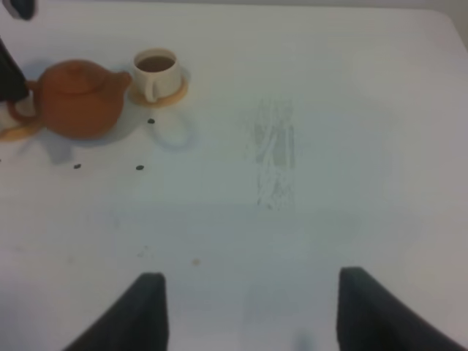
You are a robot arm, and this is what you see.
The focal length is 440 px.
Toward the lid at (75, 76), how far does the brown teapot at (77, 94) need to go in each camera direction: left/right, up/down, forward/back? Measure in cm.

Left by 0.3 cm, up by 1.9 cm, forward by 0.5 cm

To get the lid over to the white teacup, would it have to go right or left in the image?

Right

Please say whether the white teacup is too wide for gripper fingers that open to 2 cm.

Yes

